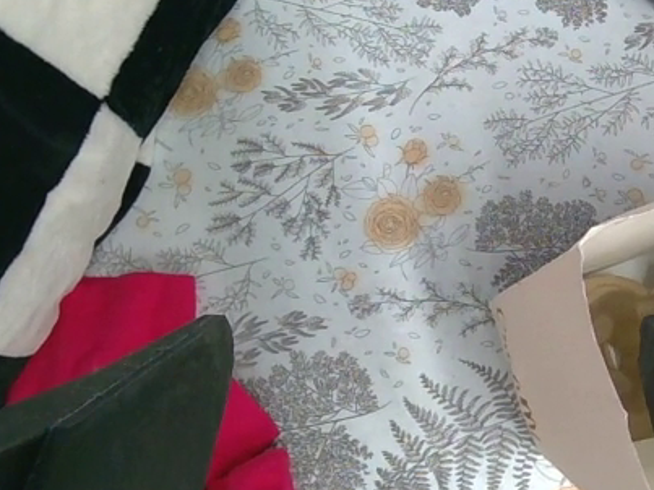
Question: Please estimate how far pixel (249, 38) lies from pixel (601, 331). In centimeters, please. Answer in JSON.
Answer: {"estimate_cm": 33.9}

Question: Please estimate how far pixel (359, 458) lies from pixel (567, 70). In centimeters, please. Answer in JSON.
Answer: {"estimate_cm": 32.1}

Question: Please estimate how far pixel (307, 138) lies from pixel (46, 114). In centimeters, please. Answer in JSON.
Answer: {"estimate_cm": 19.4}

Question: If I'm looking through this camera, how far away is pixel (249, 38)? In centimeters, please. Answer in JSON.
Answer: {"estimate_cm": 54.8}

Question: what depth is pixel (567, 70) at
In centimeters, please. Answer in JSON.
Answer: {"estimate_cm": 50.7}

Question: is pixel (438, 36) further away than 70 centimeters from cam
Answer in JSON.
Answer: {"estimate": false}

